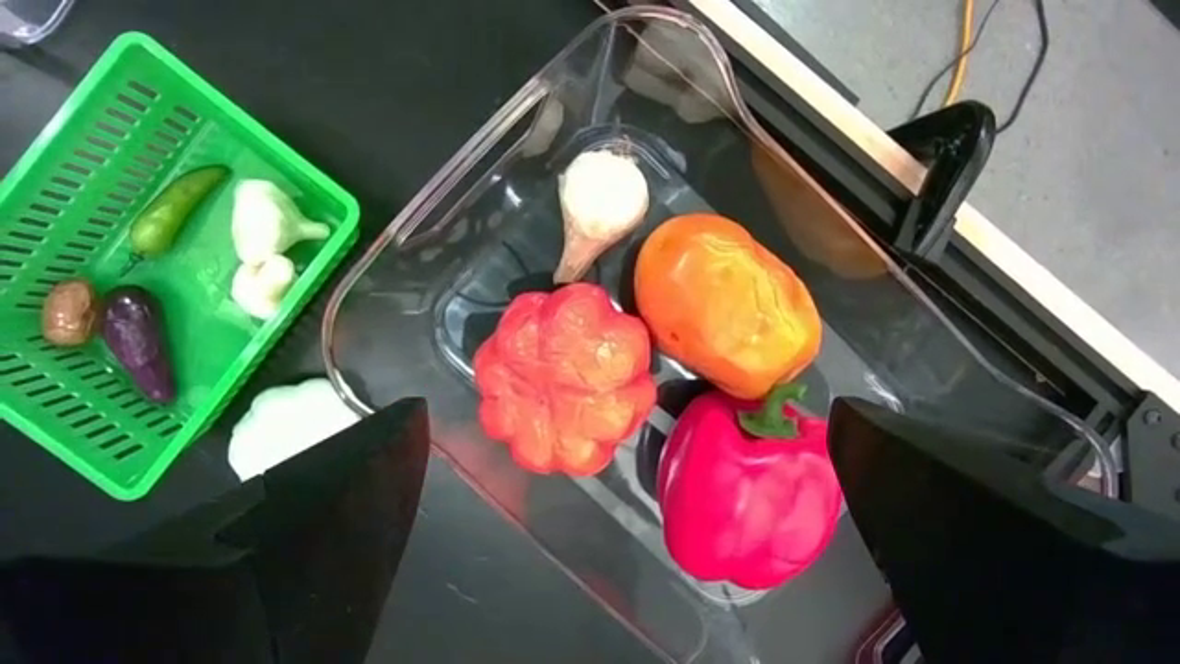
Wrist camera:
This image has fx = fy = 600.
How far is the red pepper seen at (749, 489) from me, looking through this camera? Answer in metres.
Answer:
Depth: 0.238 m.
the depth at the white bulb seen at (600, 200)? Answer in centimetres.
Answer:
Maybe 26.2 cm.
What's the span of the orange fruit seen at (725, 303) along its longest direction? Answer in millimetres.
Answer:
Roughly 86 mm.
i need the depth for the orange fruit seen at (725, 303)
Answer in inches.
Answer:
Looks like 9.6 in.
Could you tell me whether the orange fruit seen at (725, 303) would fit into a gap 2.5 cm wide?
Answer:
No.
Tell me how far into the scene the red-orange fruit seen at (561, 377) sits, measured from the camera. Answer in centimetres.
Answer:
Estimated at 24.0 cm.
